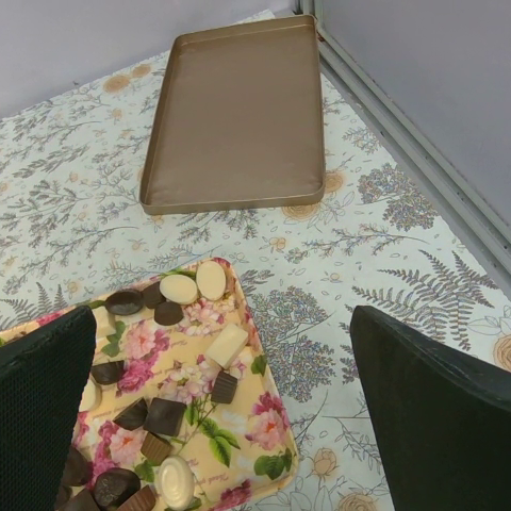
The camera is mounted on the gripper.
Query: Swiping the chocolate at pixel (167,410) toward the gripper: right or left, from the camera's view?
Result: right
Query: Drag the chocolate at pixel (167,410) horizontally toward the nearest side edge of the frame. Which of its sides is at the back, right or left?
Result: right
